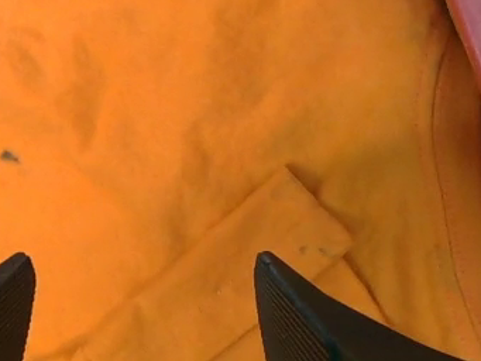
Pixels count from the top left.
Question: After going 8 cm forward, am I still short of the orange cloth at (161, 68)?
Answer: Yep.

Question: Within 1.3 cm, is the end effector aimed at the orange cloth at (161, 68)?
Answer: Nope.

